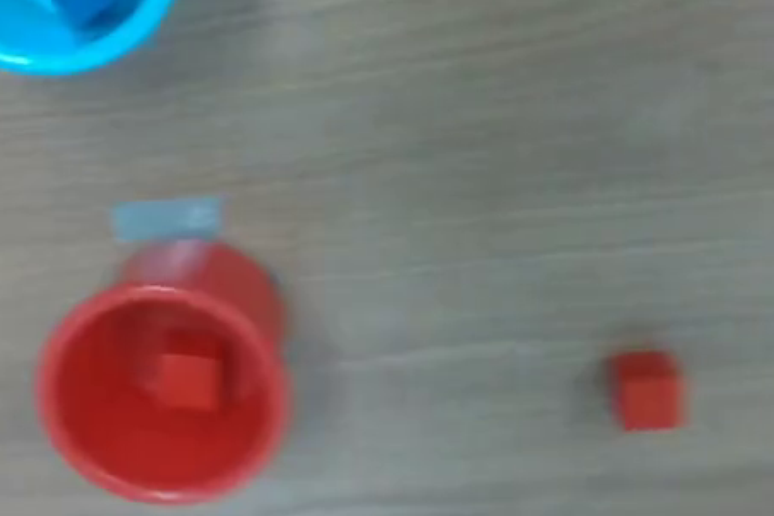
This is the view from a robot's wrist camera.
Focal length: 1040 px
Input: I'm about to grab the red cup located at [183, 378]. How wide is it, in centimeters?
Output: Something like 8.9 centimeters.
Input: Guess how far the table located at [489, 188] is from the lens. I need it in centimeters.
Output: Roughly 43.4 centimeters from the viewpoint.
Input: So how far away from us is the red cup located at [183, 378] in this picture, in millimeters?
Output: Maybe 443 millimeters.
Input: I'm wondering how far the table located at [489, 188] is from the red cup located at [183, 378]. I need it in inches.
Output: Around 6.0 inches.
